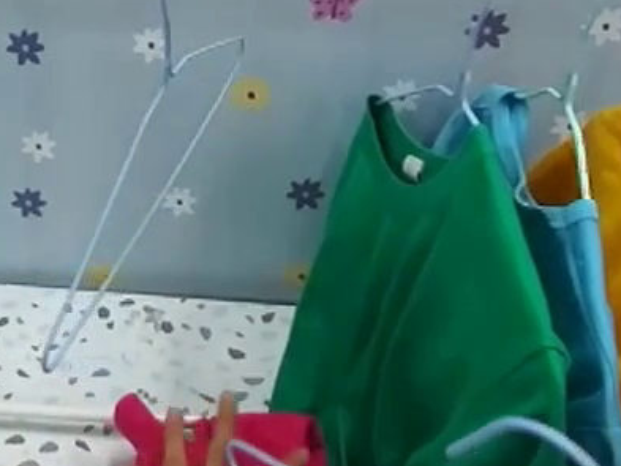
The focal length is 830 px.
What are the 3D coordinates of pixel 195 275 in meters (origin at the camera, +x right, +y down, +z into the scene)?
(-0.126, 0.048, 0.938)

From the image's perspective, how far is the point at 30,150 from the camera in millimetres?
832

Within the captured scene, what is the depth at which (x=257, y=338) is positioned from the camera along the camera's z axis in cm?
91.4

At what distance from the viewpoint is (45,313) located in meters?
0.88

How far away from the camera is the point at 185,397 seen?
2.720ft

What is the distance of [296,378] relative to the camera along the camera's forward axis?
2.620ft

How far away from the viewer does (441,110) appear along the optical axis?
874 millimetres

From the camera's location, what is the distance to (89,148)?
0.84 meters

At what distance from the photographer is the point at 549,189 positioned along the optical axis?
2.826 ft

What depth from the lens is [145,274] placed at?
3.036ft
